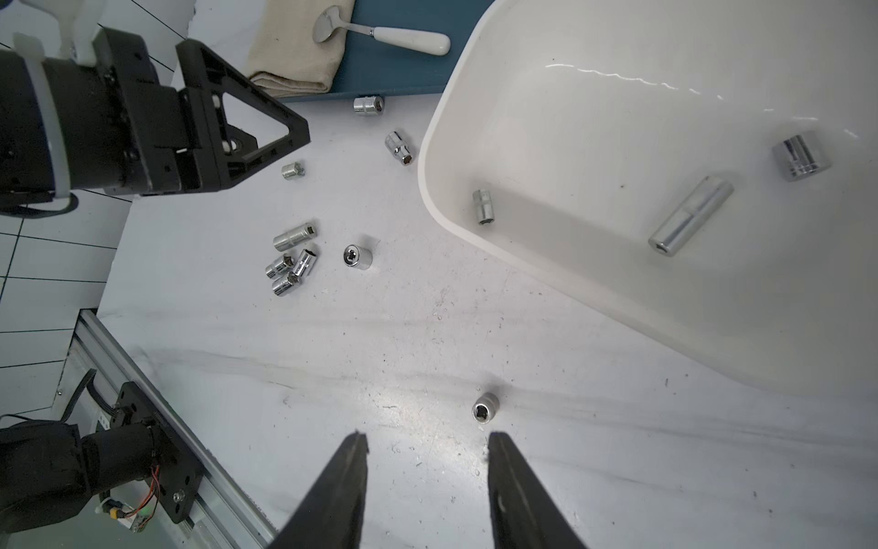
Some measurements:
Looking at the long socket @ <690, 215> and the storage box @ <430, 157>, the one lying farther from the gripper's fingertips is the long socket.
In the image, the sideways direction away from the small socket @ <483, 206> for the gripper is left.
toward the storage box @ <430, 157>, the camera-relative depth direction for the short socket @ <292, 170>: closer
To align with the gripper, the short socket @ <292, 170> must be shifted in the image frame to the right.
